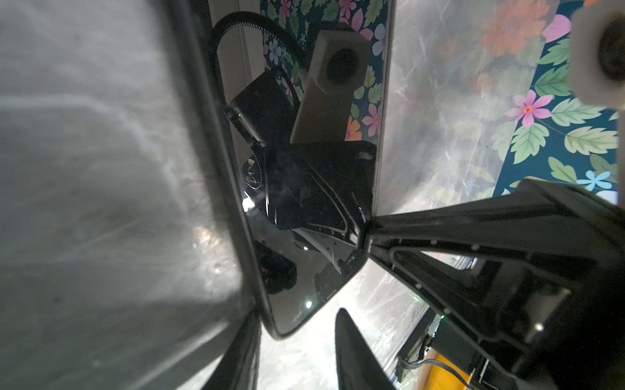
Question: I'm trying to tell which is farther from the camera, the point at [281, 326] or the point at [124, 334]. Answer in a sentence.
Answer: It would be the point at [281, 326].

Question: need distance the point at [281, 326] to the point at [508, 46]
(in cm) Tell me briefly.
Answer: Just about 32.4 cm.

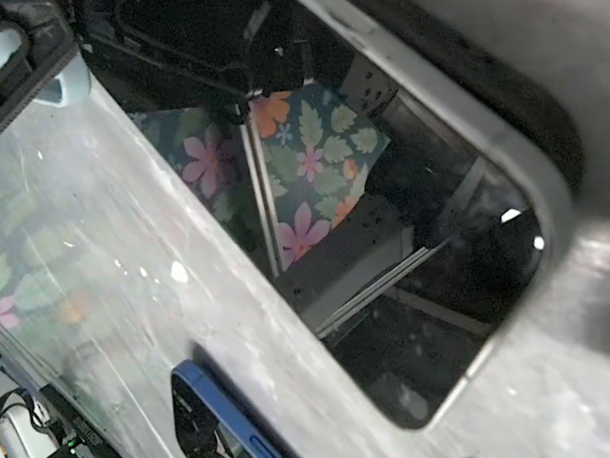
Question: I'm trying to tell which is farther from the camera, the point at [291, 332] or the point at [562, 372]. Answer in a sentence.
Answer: It would be the point at [291, 332].

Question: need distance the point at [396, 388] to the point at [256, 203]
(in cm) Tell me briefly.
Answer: Just about 5.0 cm.

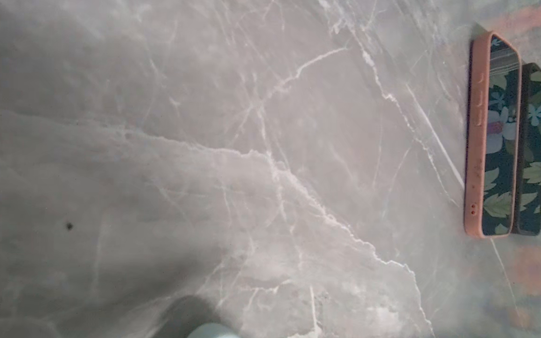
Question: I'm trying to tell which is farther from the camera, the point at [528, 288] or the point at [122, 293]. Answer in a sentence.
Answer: It would be the point at [528, 288].

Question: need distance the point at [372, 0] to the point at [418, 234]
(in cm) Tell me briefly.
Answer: Just about 14.1 cm.

